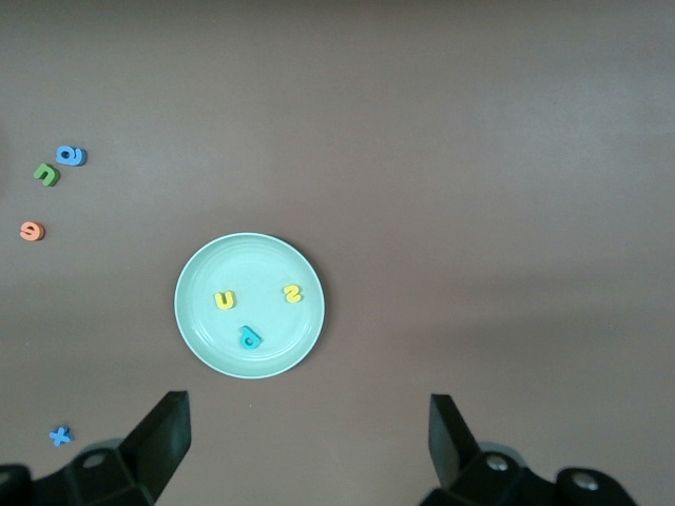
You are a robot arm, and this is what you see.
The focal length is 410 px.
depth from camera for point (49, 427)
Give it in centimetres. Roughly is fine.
I'd say 59 centimetres.
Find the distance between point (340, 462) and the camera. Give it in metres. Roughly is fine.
0.59 metres, roughly.
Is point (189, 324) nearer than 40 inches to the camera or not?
yes
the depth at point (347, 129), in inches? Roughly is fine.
The depth is 21 inches.
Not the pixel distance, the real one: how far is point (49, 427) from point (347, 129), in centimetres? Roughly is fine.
Roughly 61 centimetres.
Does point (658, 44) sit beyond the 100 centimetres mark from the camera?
no
